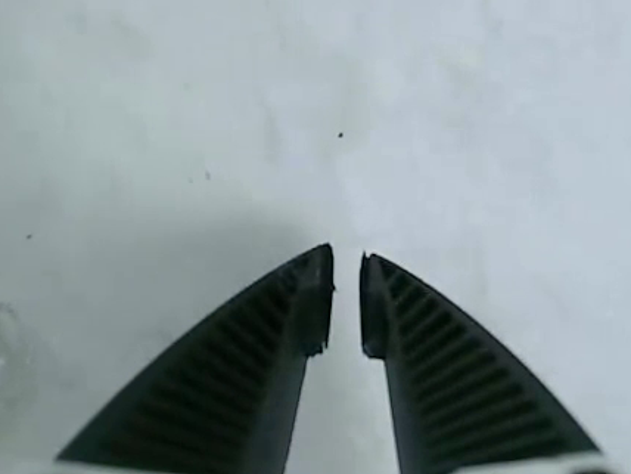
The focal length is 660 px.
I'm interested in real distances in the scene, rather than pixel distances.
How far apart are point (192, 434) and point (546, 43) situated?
14.8cm

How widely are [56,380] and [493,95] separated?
0.14 m

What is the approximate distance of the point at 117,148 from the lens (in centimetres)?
18.1

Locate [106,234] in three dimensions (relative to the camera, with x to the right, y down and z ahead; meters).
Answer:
(-0.054, -0.001, 0.181)

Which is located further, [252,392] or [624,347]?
[624,347]

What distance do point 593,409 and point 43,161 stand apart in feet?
0.54

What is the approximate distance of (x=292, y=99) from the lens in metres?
0.18

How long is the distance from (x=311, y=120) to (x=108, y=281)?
0.223ft

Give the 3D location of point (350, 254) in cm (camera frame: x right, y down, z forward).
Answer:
(1.0, 0.5, 18.3)

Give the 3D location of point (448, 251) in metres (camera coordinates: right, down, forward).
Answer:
(0.037, 0.004, 0.184)

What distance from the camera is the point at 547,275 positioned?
18.5 cm

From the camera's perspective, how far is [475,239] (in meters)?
0.18

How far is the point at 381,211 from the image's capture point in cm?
18.3

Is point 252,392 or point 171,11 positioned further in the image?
point 171,11

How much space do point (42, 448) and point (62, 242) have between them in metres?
0.05

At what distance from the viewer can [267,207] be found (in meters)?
0.18

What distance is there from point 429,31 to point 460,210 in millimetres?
51

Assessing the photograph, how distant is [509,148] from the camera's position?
18.4cm

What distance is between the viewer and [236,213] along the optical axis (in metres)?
0.18

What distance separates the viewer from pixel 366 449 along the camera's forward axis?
184 mm

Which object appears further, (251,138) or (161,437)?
(251,138)
